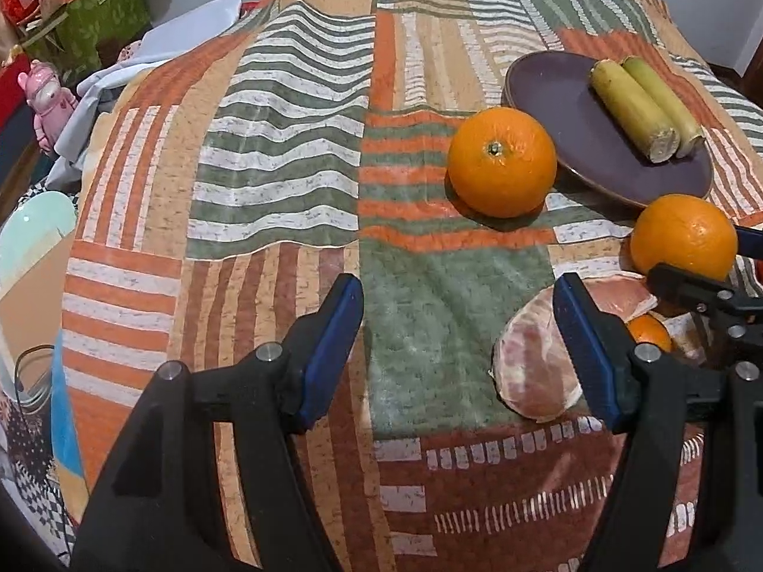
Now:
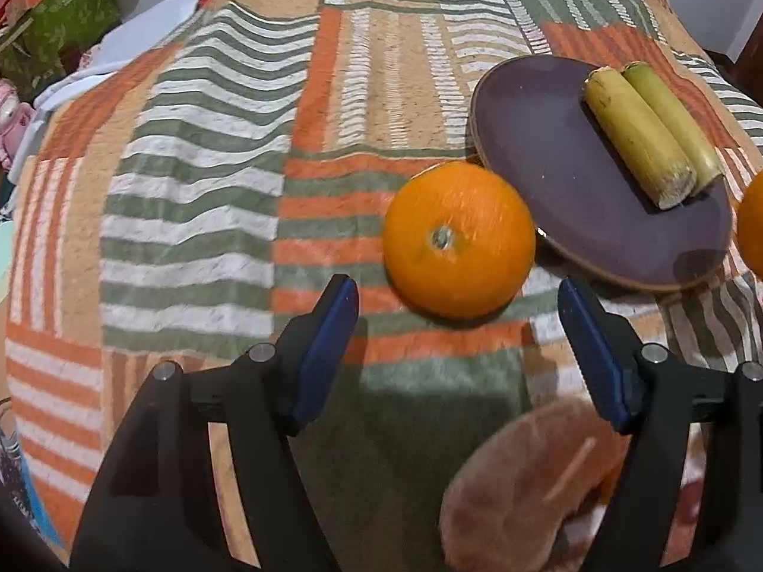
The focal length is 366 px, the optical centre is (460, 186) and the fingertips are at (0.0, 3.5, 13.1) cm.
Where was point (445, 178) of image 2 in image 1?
[493, 114]
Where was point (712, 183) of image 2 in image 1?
[694, 146]
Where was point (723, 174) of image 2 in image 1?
[704, 139]
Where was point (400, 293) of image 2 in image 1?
[458, 199]
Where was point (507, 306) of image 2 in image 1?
[538, 213]
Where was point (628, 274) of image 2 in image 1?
[627, 196]
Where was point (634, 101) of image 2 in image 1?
[630, 84]
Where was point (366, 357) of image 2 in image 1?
[432, 246]
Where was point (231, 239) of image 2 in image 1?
[326, 161]
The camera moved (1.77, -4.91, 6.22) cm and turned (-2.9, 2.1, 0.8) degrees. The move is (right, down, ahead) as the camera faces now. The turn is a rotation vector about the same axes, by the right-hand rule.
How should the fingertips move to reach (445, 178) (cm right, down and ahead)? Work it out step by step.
Match in image 1: (493, 114)
Lens distortion: small
With the camera's turn undone = (493, 114) rotated by (2.9, -2.1, -0.8) degrees = (479, 94)
Parallax in y = 94 - 178 = -84 px
Pixels from centre = 94 - 186 = -92 px
Depth = (focal length * move down - pixels from centre * move ahead) / parallax = (366 * (-4.91) - (-92) * 6.22) / (-84) = (-1797.06 - (-572.24)) / (-84) = -1224.82 / (-84) = 14.6 cm
Right of the camera = (x - centre x) * depth / focal length = (445 - 460) * 14.6 / 366 = -0.6 cm
Down from the camera = (y - centre y) * depth / focal length = (178 - 186) * 14.6 / 366 = -0.3 cm
Offset = (right, down, depth) - fingertips = (-0.6, -0.3, 14.6) - (0.0, 3.5, 13.1) = (-0.6, -3.8, 1.5) cm
Would the fingertips close on that exact spot? no
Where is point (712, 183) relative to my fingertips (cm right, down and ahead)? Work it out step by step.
Match in image 1: (694, 146)
Lens distortion: too large to triangulate
Estimated depth: about 21.3 cm
Right of the camera: about 17.7 cm
Down from the camera: about -0.2 cm
Offset = (right, down, depth) - fingertips = (17.7, -0.2, 21.3) - (0.0, 3.5, 13.1) = (17.7, -3.7, 8.2) cm
Would the fingertips close on that exact spot? no
